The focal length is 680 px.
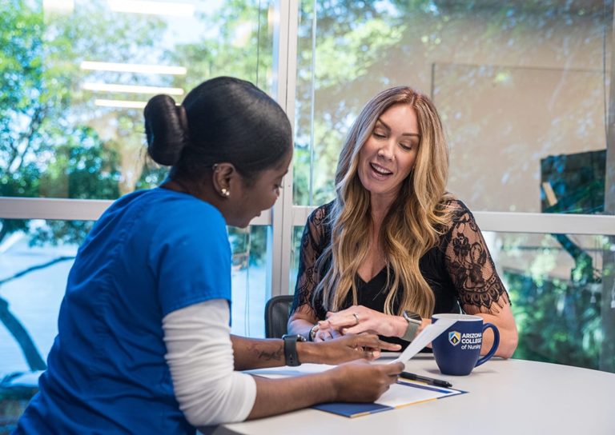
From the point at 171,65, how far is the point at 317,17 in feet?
2.54

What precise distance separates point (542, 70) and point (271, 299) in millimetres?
2154

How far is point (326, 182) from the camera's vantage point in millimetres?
3422

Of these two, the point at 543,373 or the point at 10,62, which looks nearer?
the point at 543,373

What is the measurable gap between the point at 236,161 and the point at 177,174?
0.45 ft

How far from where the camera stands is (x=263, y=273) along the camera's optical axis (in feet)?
10.9

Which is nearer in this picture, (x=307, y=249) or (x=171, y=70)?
(x=307, y=249)

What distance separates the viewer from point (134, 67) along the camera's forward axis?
10.4ft

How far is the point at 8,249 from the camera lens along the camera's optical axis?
3039mm

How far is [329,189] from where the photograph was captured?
11.2ft

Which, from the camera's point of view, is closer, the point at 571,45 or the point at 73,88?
the point at 73,88

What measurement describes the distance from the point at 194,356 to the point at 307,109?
7.66 feet

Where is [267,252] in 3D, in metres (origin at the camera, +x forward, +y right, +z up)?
(3.25, -0.19, -0.17)

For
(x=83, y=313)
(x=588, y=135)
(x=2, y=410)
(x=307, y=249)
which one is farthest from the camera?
(x=588, y=135)

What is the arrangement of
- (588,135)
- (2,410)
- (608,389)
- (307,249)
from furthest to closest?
(588,135), (2,410), (307,249), (608,389)

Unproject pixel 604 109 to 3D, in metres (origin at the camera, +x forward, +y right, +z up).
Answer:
(3.71, 1.63, 0.59)

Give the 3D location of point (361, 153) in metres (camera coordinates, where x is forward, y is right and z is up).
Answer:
(2.43, 0.19, 0.23)

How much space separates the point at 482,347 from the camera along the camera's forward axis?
1.88 metres

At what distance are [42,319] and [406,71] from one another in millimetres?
2191

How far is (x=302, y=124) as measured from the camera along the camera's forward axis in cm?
334

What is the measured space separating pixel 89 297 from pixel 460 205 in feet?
4.67

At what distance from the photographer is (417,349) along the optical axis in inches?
59.1

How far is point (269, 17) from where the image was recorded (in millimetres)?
3312
